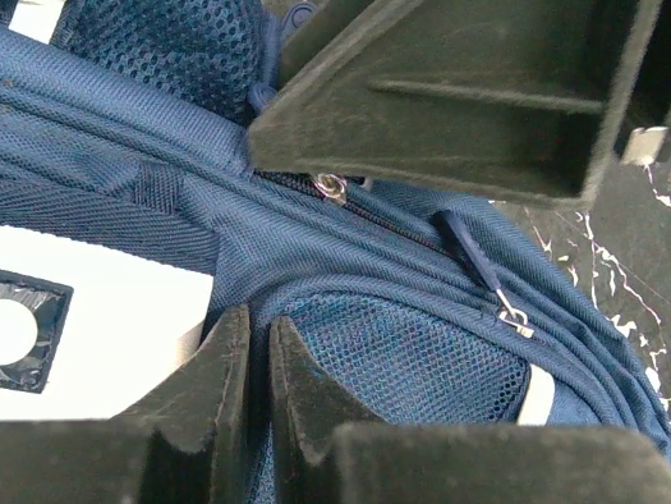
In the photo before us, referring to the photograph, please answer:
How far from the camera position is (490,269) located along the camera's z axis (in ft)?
0.594

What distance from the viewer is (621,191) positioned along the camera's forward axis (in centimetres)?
27.8

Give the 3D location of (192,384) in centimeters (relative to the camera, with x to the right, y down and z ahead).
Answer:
(-2.4, 2.2, 9.0)

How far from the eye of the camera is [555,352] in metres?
0.189

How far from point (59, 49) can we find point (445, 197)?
0.119 metres

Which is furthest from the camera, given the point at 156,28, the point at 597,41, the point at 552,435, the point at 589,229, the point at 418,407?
the point at 589,229

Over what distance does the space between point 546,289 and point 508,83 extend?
0.096 meters

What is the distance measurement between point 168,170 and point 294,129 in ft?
0.109

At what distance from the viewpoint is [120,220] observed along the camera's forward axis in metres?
0.123

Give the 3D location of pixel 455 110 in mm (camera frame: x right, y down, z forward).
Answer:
(27, -33, 133)

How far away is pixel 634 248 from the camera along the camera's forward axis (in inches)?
11.21

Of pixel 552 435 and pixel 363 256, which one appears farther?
pixel 363 256

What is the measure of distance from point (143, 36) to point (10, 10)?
0.105 ft

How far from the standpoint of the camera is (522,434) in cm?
3.5

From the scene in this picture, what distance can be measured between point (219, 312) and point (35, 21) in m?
0.085

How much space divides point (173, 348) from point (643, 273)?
247 millimetres

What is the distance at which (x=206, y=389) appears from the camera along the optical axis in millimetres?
88

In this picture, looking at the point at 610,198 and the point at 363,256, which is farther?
the point at 610,198

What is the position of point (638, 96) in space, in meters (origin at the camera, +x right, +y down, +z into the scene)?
(0.068, -0.035, 0.134)

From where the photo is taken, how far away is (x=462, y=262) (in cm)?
18.3

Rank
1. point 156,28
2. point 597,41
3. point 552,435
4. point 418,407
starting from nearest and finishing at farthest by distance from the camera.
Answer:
1. point 552,435
2. point 597,41
3. point 156,28
4. point 418,407

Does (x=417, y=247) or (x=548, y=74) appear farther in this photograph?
(x=417, y=247)

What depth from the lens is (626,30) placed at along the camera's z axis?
10.8 cm
